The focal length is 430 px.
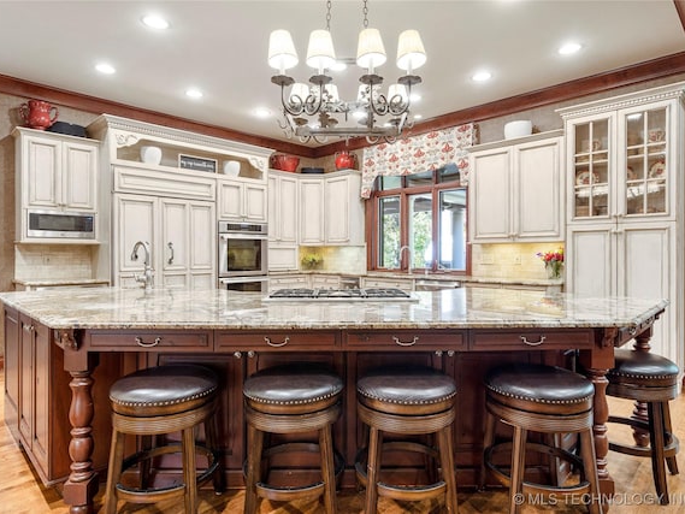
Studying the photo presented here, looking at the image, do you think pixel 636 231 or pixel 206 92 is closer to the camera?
pixel 636 231

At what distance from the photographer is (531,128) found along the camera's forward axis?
4.52 meters

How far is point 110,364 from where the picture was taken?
86.0 inches

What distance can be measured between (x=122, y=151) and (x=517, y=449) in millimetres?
4871

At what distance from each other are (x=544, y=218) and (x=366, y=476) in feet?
11.1

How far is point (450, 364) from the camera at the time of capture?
209cm

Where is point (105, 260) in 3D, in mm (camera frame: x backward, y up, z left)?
(-4474, -37, 2461)

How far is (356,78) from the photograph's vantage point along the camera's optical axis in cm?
408

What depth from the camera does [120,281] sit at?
4421mm

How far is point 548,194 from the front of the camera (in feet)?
13.9

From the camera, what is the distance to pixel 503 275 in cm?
490

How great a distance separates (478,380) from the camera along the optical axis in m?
2.11

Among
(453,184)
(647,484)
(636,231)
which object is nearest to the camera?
(647,484)

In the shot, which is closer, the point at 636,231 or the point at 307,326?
the point at 307,326

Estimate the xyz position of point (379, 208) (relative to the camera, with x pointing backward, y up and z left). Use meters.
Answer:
(-6.21, 0.70, -0.54)

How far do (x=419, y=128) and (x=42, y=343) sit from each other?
4.74 m

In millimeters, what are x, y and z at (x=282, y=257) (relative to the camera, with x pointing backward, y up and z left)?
(-6129, 0, 858)

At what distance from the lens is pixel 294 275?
20.3 feet

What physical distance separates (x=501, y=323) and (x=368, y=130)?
4.58ft

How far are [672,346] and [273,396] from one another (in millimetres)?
3540

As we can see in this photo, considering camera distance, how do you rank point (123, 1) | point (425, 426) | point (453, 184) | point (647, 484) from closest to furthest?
point (425, 426), point (647, 484), point (123, 1), point (453, 184)

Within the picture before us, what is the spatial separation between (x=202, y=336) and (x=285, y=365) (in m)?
0.41
